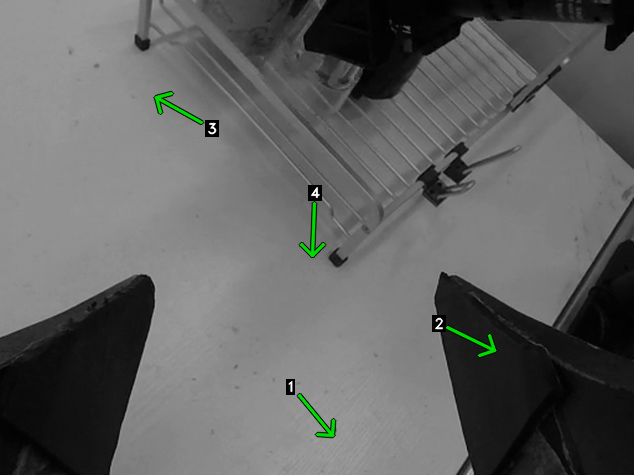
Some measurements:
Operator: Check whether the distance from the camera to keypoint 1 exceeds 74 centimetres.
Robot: No.
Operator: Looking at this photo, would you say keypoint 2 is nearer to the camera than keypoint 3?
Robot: Yes.
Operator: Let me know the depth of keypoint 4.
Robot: 44.8 centimetres.
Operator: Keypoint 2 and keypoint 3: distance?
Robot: 44.0 centimetres.
